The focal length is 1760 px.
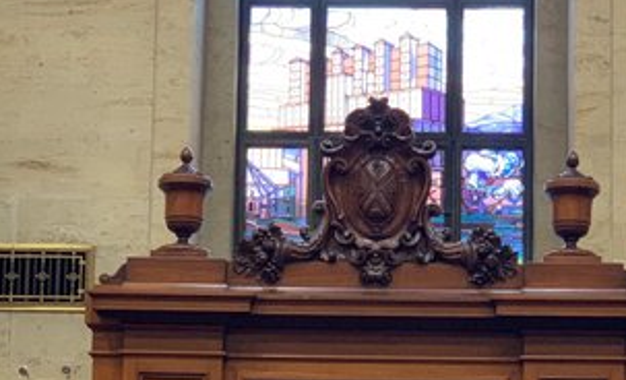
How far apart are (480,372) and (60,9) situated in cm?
382

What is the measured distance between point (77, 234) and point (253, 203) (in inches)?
47.8

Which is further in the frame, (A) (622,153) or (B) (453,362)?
(A) (622,153)

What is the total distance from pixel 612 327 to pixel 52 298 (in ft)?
11.8

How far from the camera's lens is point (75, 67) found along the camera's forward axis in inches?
386

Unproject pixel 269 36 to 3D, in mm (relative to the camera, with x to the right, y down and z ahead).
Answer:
(-259, -920, 10610)

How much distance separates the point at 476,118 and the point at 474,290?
10.9 ft

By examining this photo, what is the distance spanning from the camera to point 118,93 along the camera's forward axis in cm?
979

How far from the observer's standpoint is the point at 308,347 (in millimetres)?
7288

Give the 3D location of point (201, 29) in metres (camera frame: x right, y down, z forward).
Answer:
(-0.64, -0.92, 10.24)

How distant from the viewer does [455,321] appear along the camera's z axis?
284 inches

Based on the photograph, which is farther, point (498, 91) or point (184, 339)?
point (498, 91)

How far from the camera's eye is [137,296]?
23.5 feet

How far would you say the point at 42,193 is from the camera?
9685 mm

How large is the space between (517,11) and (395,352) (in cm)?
380

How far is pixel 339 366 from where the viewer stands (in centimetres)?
727

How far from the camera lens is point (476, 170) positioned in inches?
409

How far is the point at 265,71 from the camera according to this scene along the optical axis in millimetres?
10569

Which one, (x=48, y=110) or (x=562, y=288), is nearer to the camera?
(x=562, y=288)

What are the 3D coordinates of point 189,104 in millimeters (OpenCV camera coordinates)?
(-684, -472, 9777)

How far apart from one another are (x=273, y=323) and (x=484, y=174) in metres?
3.37
